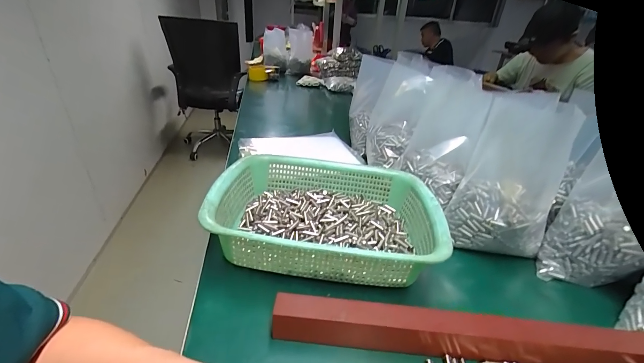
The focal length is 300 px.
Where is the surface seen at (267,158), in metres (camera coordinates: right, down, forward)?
(-0.091, -0.038, 0.497)

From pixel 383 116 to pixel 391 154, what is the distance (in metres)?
0.085

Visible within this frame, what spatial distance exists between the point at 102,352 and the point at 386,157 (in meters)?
0.523

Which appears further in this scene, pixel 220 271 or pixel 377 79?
pixel 377 79

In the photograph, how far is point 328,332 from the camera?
29.1 cm

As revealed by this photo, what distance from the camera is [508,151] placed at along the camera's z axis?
1.444 ft

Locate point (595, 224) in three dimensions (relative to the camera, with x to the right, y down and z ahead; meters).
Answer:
(0.346, 0.054, 0.378)

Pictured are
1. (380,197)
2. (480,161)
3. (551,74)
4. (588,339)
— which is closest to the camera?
(588,339)

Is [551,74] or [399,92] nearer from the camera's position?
[399,92]

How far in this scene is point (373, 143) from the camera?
25.22 inches

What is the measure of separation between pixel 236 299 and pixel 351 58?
126.5cm

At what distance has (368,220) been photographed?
439 millimetres

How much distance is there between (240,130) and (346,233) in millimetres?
513

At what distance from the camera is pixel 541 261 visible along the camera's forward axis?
0.426 m

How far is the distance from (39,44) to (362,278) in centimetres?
133.7

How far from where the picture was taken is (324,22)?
161.3 cm

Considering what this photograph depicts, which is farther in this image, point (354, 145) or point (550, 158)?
point (354, 145)

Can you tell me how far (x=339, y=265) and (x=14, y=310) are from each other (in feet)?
0.885

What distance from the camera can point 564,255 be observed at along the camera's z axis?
15.98 inches

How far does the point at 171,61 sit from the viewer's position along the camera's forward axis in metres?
1.876

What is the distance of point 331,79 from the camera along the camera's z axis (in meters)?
1.342

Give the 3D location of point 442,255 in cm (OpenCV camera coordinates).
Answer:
(12.9, 7.9, 31.9)

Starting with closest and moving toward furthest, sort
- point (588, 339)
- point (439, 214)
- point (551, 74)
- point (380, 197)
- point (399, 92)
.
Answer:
point (588, 339)
point (439, 214)
point (380, 197)
point (399, 92)
point (551, 74)
